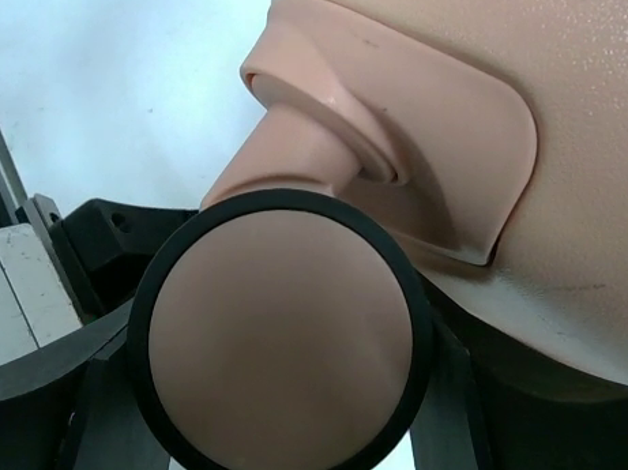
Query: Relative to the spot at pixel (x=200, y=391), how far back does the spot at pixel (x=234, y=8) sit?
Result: 0.287 m.
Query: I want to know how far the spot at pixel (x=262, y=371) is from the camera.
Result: 0.093 m.
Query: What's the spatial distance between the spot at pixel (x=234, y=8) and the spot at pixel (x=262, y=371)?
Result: 0.347 m.
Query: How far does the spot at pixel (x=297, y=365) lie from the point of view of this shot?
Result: 0.093 m.
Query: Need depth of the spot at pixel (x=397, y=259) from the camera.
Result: 0.093 m.
